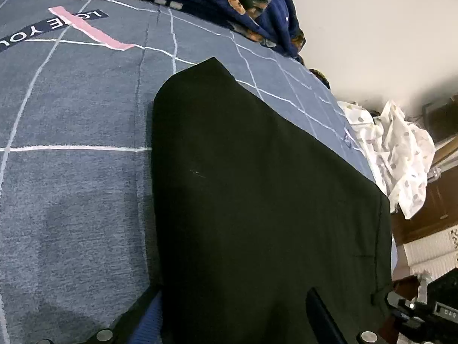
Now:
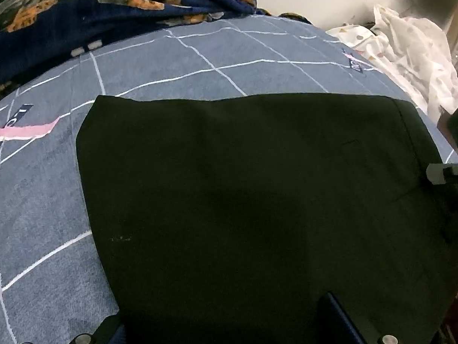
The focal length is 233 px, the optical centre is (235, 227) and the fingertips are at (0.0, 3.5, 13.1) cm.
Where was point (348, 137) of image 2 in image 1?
[343, 197]
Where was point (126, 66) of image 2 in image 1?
[197, 42]
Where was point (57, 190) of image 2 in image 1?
[112, 99]
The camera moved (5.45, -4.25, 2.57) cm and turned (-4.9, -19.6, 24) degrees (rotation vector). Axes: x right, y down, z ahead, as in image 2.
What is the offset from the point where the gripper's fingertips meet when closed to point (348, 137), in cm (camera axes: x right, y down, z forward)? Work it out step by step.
Match in image 1: (343, 197)
Lens distortion: too large to triangulate
Depth by eye ~ 15.3 cm
Right of the camera ~ 8.5 cm
Down from the camera ~ -6.8 cm
Offset = (right, down, depth) - fingertips = (8.5, -6.8, 15.3) - (0.0, 3.5, 13.1) = (8.5, -10.3, 2.2) cm
Is that point where the fingertips would close? no
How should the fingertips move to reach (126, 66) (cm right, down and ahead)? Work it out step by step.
Match in image 1: (197, 42)
Lens distortion: large, but it mostly cancels out here
Corrected for the turn = (197, 42) rotated by (4.9, 19.6, -24) degrees = (197, 35)
Parallax in x = 197 - 126 = 71 px
Pixels from centre = 197 - 235 = -38 px
Depth = (focal length * move right - pixels from centre * move ahead) / parallax = (233 * 5.45 - (-38) * 2.57) / 71 = (1269.85 - (-97.66)) / 71 = 1367.51 / 71 = 19.3 cm
Right of the camera ~ -12.2 cm
Down from the camera ~ -18.1 cm
Offset = (right, down, depth) - fingertips = (-12.2, -18.1, 19.3) - (0.0, 3.5, 13.1) = (-12.2, -21.6, 6.2) cm
Is that point where the fingertips would close? no
